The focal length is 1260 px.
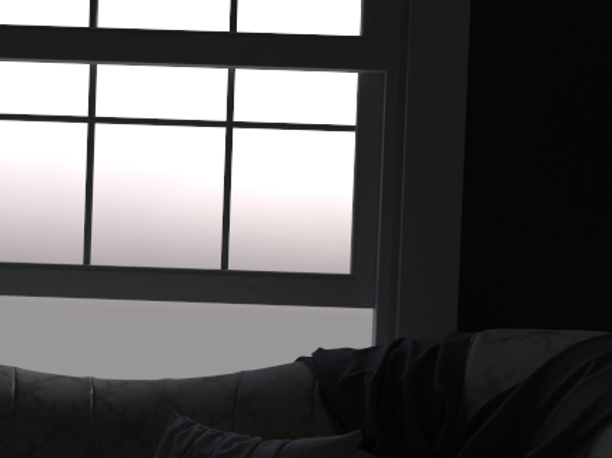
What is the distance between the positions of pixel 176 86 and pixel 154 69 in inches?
3.4

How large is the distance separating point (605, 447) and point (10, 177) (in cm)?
207

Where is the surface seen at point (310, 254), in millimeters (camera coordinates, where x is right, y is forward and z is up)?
(12, 3946, -81)

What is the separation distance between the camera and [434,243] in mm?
3864

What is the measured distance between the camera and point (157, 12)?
3.91 m

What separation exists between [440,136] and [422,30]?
0.32m

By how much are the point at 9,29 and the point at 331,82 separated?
100 cm

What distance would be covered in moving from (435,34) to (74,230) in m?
1.24

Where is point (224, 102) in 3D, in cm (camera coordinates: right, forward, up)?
(-25, 396, 39)

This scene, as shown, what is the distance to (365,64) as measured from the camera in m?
3.92

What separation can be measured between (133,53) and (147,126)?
0.74 ft

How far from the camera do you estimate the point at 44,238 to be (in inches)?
153

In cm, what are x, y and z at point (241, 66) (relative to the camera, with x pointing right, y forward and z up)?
(-20, 390, 49)

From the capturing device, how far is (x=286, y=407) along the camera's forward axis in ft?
10.7

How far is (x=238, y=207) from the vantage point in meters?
3.94

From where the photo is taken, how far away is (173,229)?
12.9 feet

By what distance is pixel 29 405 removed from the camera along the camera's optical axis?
3.26 metres

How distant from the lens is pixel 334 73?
157 inches
